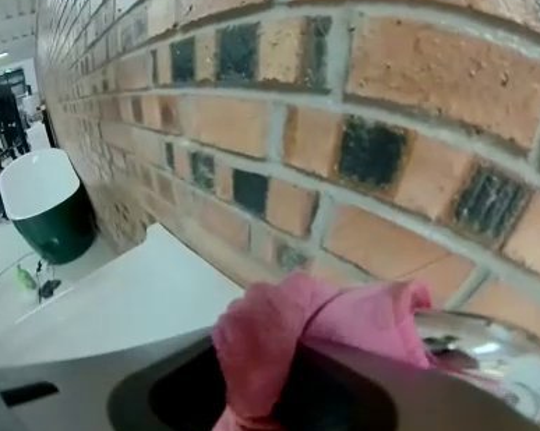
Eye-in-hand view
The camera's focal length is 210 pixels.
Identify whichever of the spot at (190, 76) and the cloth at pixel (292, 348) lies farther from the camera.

spot at (190, 76)

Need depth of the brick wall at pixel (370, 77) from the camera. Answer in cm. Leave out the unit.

10

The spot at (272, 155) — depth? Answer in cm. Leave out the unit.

17

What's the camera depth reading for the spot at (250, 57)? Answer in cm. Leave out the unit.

14

